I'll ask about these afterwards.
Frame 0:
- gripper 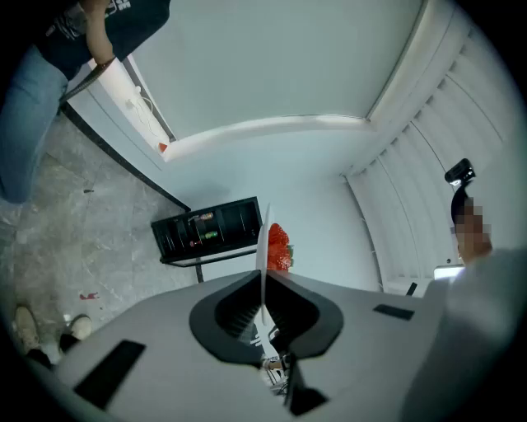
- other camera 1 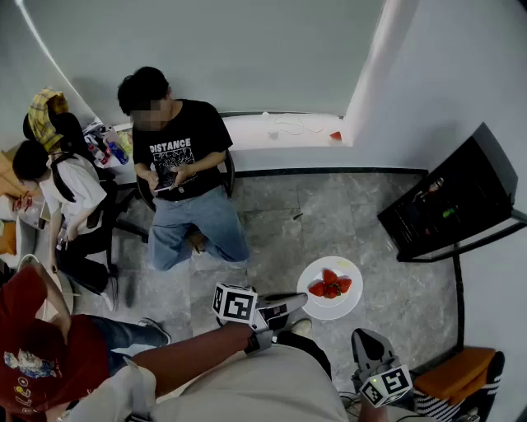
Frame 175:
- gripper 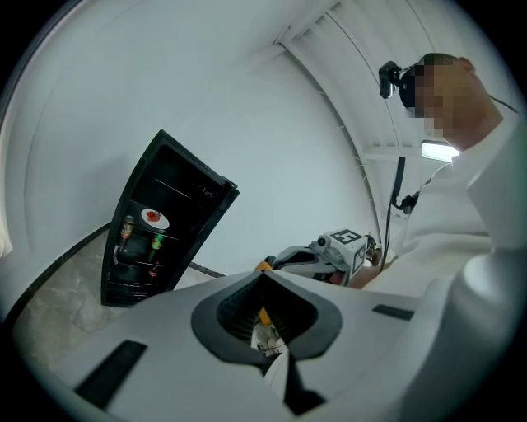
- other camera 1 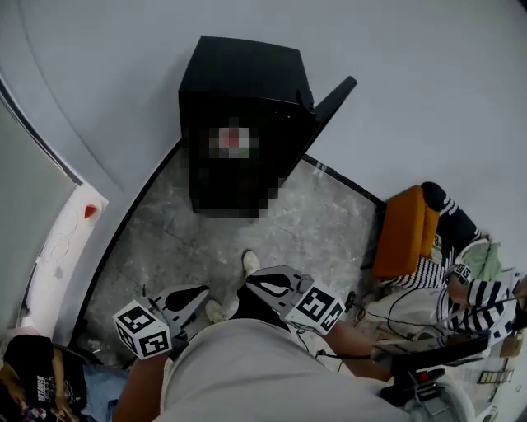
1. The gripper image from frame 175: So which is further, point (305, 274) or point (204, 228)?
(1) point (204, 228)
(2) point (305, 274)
(1) point (204, 228)
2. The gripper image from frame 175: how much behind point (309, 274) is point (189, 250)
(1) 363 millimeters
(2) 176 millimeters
(1) 363 millimeters
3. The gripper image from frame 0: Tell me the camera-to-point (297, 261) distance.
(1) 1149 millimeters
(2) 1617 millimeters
(2) 1617 millimeters
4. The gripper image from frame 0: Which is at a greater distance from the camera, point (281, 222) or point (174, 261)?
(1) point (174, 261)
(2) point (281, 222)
(2) point (281, 222)
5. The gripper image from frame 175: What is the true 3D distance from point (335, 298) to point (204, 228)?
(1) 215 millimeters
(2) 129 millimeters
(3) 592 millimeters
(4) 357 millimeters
(3) 592 millimeters
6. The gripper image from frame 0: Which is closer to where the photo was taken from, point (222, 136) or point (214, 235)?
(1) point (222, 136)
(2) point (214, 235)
(1) point (222, 136)
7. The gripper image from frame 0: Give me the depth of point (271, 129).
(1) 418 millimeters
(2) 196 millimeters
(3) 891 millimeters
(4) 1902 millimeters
(3) 891 millimeters
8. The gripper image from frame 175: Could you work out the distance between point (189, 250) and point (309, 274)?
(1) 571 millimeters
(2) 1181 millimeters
(1) 571 millimeters
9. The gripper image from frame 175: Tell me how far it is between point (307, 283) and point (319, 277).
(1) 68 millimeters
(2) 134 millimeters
(2) 134 millimeters
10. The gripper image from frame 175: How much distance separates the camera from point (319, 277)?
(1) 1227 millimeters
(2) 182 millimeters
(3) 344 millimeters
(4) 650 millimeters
(2) 182 millimeters
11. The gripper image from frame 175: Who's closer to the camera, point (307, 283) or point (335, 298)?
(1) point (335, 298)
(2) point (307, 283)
(1) point (335, 298)
